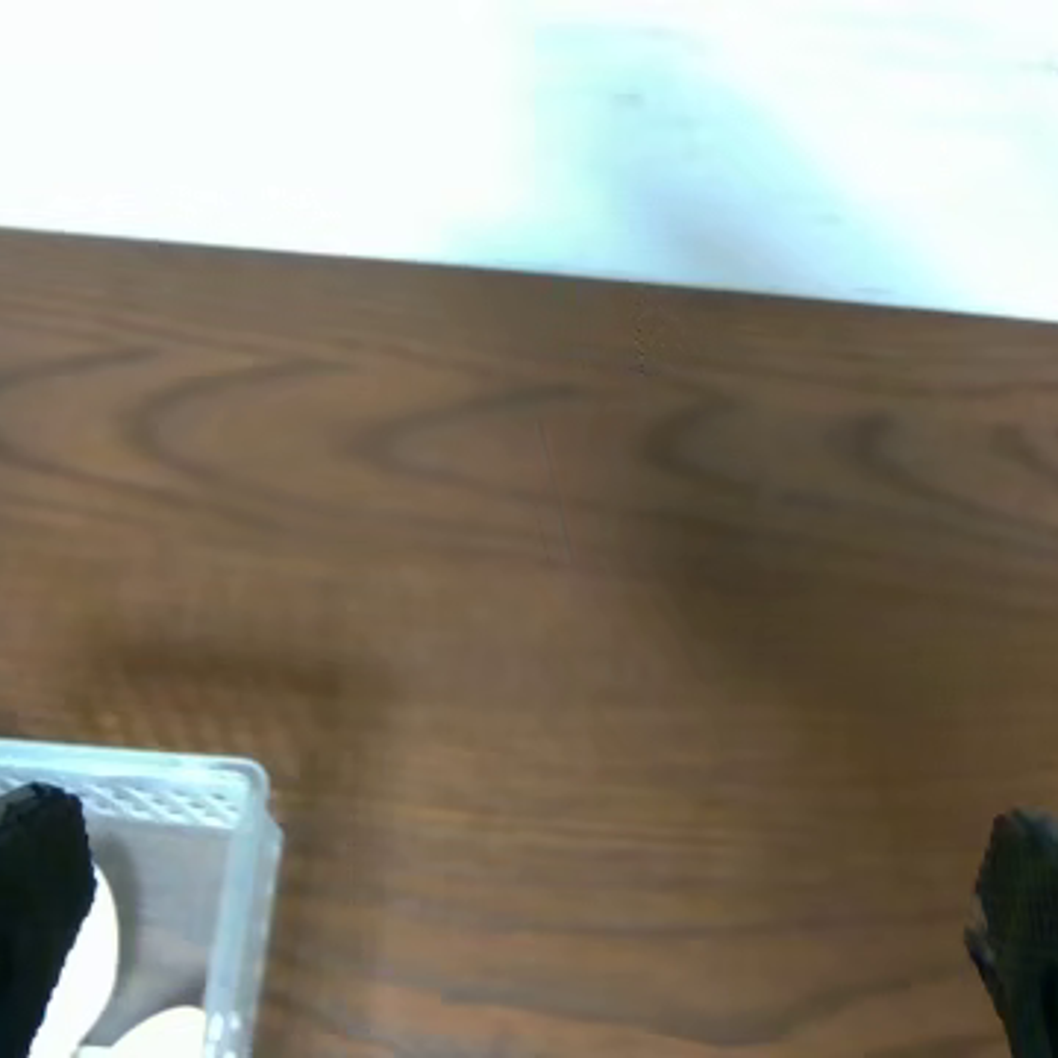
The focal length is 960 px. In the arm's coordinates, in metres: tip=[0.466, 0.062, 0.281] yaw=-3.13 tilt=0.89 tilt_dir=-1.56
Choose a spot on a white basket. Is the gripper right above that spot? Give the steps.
White basket: pixel (186, 833)
Where the gripper would land: (521, 964)
Gap right in the image: about -0.129 m
Gap up in the image: about 0.045 m
Image right, in the arm's axes = (cos(yaw), sin(yaw)) = (cos(-3.13), sin(-3.13)) = (-1.000, -0.012)
Image up, in the arm's axes = (-sin(yaw), cos(yaw)) = (0.012, -1.000)
Move = gap right * image right + gap up * image up = -0.129 * (-1.000, -0.012) + 0.045 * (0.012, -1.000) = (0.130, -0.043) m
Target = tip + move = (0.466, 0.062) + (0.130, -0.043) = (0.596, 0.019) m
Distance to move = sqrt(0.130^2 + (-0.043)^2) = 0.137 m
Lined up (within 0.02 m)? 0.137 >= 0.02, so no
